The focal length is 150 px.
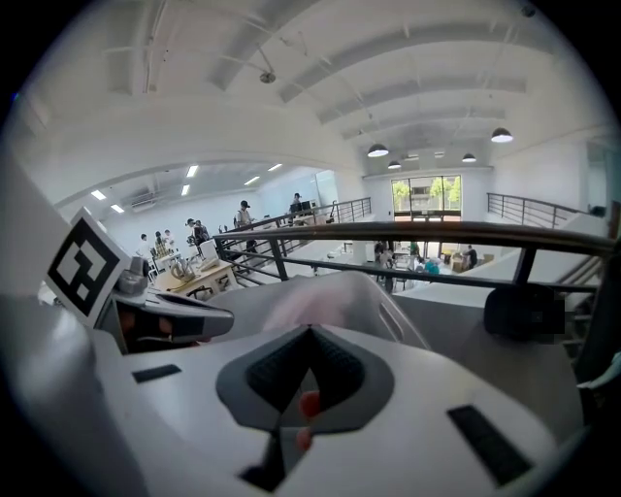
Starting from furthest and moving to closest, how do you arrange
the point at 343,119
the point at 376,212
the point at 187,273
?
the point at 376,212
the point at 343,119
the point at 187,273

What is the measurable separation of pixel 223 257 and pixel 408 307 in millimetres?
1755

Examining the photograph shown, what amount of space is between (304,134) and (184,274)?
3.001 m

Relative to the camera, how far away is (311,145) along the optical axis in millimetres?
2617

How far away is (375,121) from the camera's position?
104.70 inches

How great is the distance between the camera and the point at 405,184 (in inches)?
167.95

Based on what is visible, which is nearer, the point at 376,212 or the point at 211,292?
the point at 211,292

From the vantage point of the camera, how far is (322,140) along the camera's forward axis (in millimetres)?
2820

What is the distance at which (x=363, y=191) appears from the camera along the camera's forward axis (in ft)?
15.744

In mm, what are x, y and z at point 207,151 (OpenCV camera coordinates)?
(-1258, -1188, 1353)

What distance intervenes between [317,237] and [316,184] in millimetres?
3859

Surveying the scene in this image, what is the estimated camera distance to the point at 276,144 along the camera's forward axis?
204.3 centimetres

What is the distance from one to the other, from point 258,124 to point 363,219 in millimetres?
3887

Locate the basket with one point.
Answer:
(336,291)

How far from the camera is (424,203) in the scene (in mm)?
4170

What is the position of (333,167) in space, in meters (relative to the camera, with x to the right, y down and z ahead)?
(0.544, -1.995, 3.241)

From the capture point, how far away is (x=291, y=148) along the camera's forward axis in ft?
7.466
